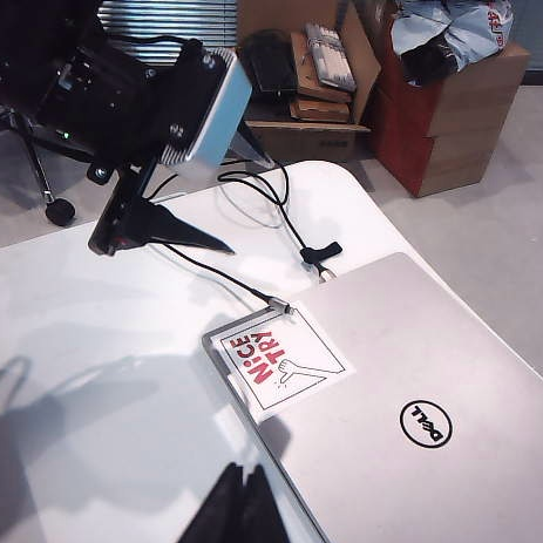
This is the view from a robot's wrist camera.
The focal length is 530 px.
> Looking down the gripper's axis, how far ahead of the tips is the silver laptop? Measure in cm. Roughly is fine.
About 21 centimeters
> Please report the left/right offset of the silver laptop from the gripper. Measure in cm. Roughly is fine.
11 centimeters right
